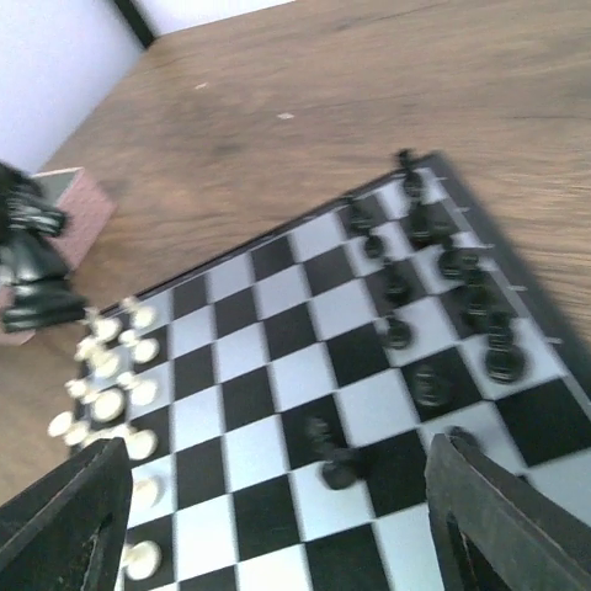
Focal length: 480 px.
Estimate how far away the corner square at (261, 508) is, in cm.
20.9
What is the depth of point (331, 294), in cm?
27.9
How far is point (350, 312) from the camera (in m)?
0.266
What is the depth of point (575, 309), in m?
0.229
